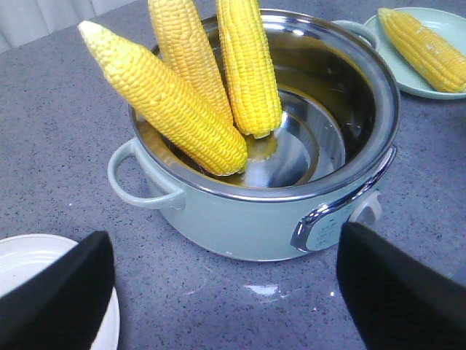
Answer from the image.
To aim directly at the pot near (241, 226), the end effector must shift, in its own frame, down.
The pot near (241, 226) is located 168 mm from the end effector's fingertips.
